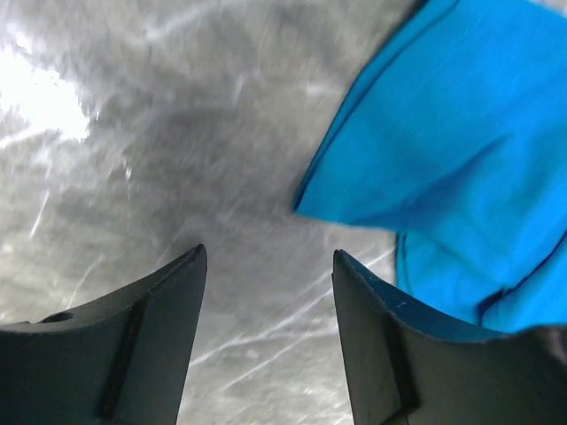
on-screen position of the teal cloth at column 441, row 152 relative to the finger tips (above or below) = above
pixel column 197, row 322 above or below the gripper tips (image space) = below
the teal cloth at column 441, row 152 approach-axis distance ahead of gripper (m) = 0.041
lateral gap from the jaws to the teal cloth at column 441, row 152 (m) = right 0.077
